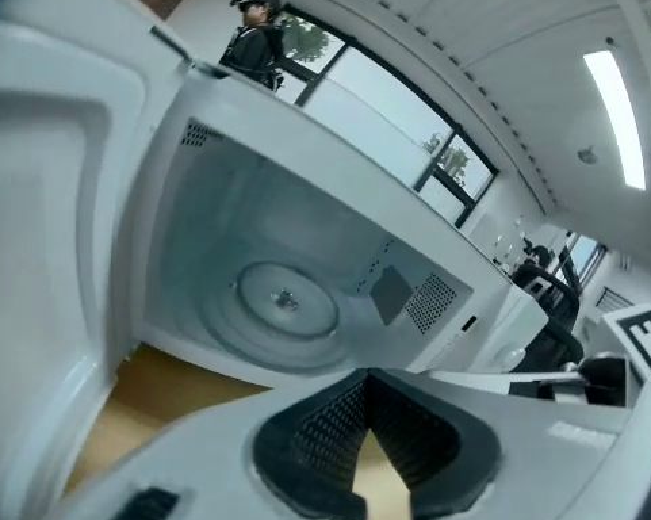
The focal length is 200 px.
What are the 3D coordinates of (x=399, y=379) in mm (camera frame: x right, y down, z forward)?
(33, 56, 81)

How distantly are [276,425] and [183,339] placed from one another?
6.30 inches

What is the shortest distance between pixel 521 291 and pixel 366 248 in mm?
306

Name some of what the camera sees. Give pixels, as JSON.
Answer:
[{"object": "round glass turntable plate", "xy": [287, 304]}]

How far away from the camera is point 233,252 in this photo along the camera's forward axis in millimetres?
341

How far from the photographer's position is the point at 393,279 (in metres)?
0.321

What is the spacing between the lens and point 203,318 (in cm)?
21.3

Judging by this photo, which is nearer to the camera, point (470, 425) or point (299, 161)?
point (470, 425)

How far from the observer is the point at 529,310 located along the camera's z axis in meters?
0.154

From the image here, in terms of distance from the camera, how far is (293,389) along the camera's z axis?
3.24 inches

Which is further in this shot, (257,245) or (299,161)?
(257,245)

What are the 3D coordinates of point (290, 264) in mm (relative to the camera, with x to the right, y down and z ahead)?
(-68, 9, 397)

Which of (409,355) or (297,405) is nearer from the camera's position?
(297,405)

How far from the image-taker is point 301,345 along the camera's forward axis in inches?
9.91

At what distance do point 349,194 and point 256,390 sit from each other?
8.33 inches

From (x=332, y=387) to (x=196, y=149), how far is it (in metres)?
0.186

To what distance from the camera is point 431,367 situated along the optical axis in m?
0.212

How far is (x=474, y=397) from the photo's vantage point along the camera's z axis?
55mm
